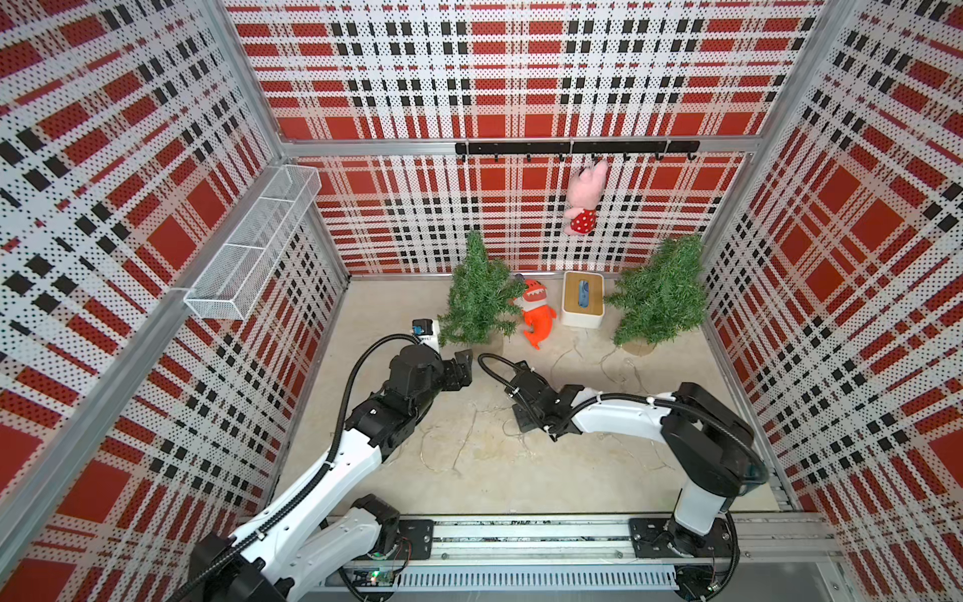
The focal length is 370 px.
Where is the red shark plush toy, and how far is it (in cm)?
(540, 316), 107.7 cm
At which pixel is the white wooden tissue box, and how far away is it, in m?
(583, 304), 1.080 m
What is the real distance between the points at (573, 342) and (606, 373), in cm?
12.8
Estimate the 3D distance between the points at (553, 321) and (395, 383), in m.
0.61
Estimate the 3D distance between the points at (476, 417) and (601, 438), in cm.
30.9
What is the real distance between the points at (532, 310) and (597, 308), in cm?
18.8
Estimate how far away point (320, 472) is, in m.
0.47
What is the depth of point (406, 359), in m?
0.57
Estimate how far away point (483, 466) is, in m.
0.85
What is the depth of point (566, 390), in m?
0.68
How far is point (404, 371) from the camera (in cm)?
55.6
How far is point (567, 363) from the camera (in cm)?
101.4
